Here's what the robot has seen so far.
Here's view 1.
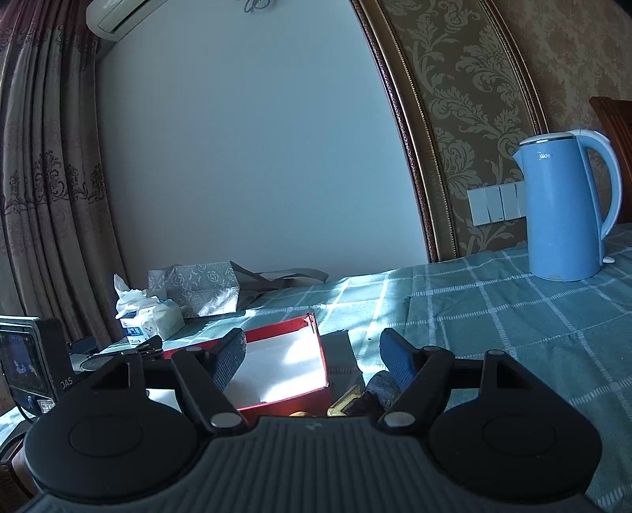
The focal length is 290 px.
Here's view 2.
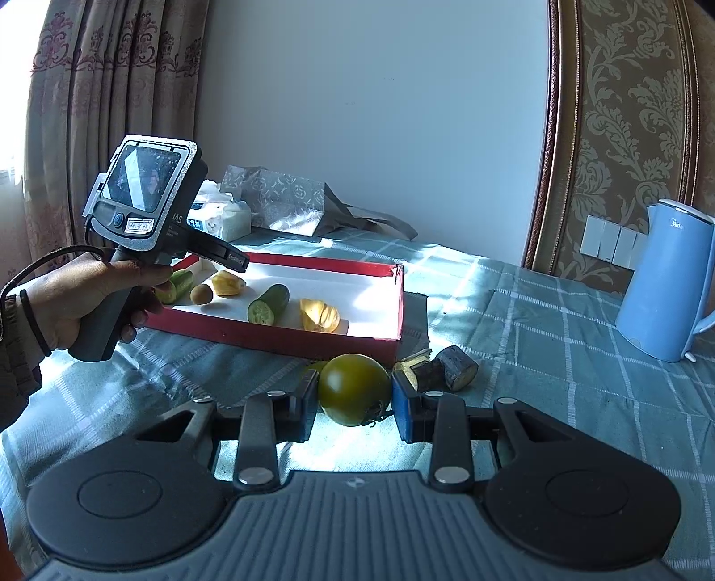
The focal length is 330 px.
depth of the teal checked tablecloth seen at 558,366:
0.333 m
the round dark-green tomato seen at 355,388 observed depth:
0.122 m
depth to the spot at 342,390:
0.123 m
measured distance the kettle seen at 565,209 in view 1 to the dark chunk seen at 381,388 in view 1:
0.391 m
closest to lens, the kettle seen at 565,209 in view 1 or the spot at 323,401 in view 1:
the spot at 323,401 in view 1
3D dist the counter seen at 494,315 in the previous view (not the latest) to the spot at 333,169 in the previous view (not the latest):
0.603 m
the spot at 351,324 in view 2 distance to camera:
0.384 m
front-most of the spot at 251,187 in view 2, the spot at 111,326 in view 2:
the spot at 111,326 in view 2
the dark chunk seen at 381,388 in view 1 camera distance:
0.236 m
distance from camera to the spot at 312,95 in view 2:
0.892 m
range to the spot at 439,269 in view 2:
0.584 m
